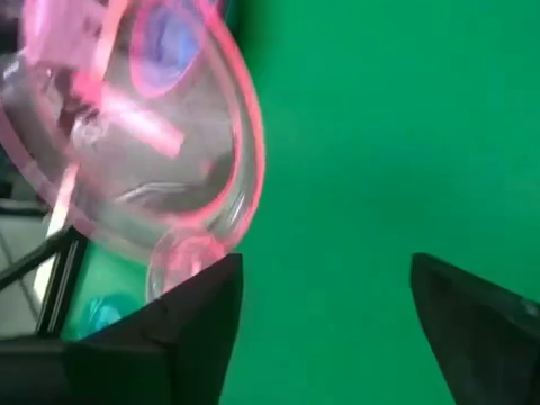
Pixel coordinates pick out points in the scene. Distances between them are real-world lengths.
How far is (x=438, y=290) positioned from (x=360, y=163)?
0.231 m

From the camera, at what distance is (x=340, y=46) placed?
33.4cm

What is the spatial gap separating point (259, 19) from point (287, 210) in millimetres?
225

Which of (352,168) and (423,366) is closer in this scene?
(423,366)

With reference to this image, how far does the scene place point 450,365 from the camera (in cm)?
8.4

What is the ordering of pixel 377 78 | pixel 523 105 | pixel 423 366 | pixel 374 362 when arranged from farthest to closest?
pixel 377 78 > pixel 374 362 > pixel 423 366 > pixel 523 105

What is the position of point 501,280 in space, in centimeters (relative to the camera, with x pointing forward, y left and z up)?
(22.8, -15.2, -5.1)

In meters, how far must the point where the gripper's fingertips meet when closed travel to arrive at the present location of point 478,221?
0.184

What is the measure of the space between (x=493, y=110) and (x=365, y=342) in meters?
0.198

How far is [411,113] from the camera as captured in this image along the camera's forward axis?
0.925ft

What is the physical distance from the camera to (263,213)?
37.6 centimetres

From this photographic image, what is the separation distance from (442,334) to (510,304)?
0.072 feet

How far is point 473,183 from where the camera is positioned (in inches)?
9.68

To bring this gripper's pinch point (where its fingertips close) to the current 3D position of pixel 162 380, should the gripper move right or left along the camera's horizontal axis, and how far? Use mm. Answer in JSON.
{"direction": "left", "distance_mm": 34}

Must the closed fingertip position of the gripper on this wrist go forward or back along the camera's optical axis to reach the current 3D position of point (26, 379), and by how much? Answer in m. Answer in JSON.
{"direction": "back", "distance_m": 0.071}

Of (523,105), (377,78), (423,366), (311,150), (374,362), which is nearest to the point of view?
(523,105)

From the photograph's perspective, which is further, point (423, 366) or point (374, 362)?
point (374, 362)

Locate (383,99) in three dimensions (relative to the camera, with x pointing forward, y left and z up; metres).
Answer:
(0.300, -0.095, 0.086)

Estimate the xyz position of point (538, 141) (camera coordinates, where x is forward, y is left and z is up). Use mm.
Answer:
(223, -173, 39)

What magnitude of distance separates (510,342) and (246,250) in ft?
1.092

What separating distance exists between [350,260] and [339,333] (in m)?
0.063

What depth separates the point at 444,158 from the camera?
26.1 centimetres

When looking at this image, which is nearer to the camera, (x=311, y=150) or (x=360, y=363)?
(x=360, y=363)

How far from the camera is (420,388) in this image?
0.255 m

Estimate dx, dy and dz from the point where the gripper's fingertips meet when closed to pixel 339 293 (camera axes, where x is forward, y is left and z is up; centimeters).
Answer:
(20.0, -4.3, -5.8)

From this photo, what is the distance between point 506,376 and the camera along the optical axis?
63 millimetres

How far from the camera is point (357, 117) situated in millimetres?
314
